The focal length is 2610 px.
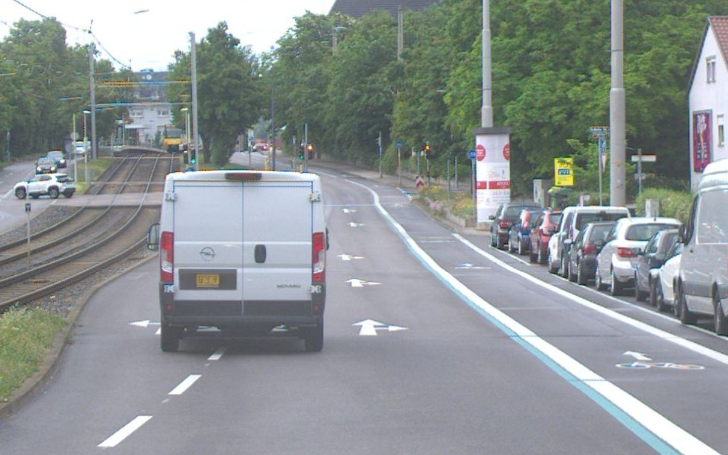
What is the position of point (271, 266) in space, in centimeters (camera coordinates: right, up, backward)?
(-109, -46, -3094)

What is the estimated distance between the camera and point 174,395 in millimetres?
24377

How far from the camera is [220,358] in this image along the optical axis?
99.7 ft

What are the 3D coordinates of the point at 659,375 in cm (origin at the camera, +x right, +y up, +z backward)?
(315, -157, -2787)

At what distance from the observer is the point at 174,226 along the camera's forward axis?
3071 cm

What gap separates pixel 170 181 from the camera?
30913 millimetres

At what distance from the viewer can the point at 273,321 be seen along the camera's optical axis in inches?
1217

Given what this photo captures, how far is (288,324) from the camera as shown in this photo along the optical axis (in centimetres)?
3103

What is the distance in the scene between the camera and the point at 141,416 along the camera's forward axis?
21430 millimetres

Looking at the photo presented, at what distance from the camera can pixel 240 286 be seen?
101 feet

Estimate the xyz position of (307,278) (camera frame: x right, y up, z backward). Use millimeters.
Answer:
(-670, -605, -30975)

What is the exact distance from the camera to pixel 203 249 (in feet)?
101
